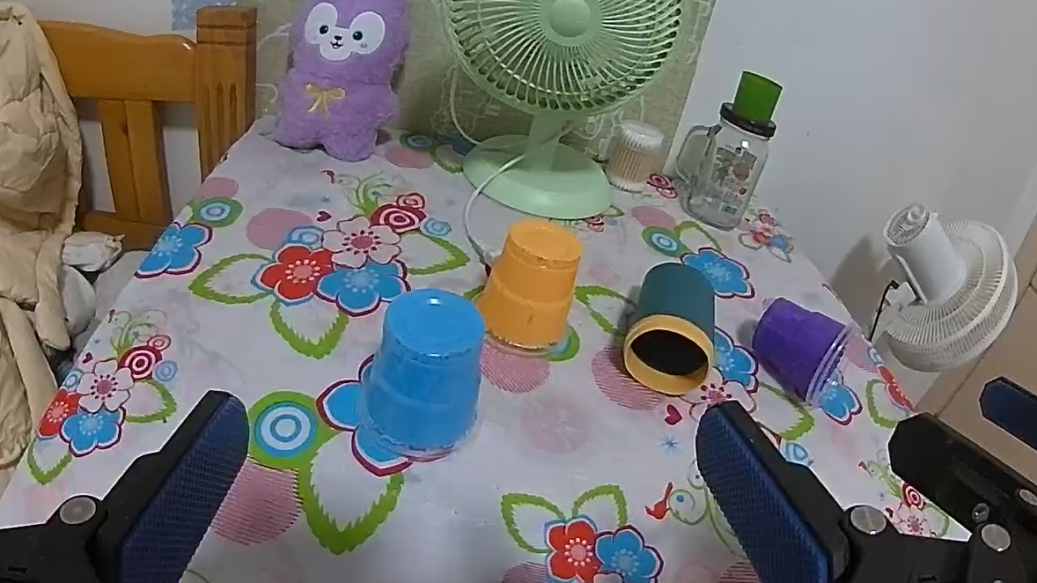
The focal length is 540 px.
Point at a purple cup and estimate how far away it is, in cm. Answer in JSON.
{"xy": [797, 343], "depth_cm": 37.3}
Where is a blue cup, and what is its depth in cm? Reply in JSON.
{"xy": [425, 371], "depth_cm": 26.7}
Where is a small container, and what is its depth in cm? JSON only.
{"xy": [636, 156], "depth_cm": 63.5}
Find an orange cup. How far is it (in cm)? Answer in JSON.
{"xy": [528, 295], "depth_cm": 36.2}
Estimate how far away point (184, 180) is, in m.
0.712
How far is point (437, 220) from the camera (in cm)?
52.0
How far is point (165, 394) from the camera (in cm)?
29.4
